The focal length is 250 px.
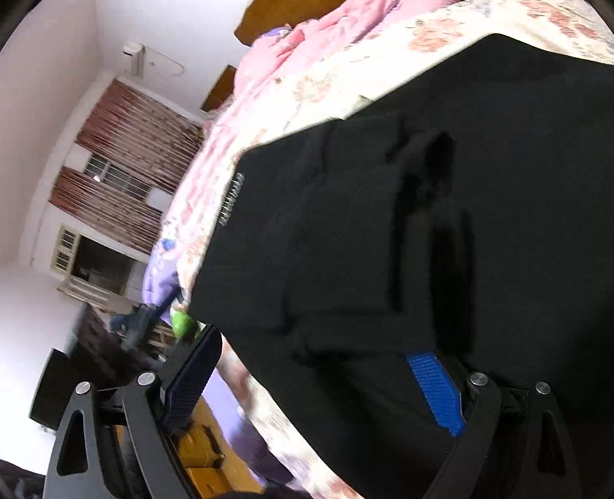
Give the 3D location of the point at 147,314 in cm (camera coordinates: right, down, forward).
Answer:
(-19.6, 7.7, 25.6)

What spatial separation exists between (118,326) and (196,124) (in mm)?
3530

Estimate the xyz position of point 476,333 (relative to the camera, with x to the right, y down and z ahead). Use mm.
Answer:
(78, 38, 92)

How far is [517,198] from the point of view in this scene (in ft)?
0.304

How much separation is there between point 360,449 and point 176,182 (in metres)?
4.515

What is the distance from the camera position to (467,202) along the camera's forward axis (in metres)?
0.114

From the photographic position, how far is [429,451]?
81 mm

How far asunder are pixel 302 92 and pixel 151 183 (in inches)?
162.61

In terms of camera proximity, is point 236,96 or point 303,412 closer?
point 303,412

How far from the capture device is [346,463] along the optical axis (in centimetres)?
10.0

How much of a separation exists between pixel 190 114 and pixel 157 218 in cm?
193.5

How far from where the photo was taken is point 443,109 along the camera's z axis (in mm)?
138

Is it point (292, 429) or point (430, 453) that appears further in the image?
point (292, 429)

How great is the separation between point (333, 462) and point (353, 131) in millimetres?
212

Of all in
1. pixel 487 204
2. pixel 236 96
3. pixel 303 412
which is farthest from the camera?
pixel 236 96

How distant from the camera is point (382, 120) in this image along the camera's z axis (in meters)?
0.147

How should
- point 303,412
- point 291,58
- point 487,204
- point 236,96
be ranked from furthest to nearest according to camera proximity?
1. point 236,96
2. point 291,58
3. point 303,412
4. point 487,204

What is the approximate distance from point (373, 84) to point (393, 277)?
0.854 ft

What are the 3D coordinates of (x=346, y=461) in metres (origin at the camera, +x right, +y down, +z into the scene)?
(0.021, 0.116, 0.101)

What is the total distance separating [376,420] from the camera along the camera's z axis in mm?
108

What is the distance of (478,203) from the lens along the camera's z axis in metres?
0.109

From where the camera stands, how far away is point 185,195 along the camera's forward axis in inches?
39.08
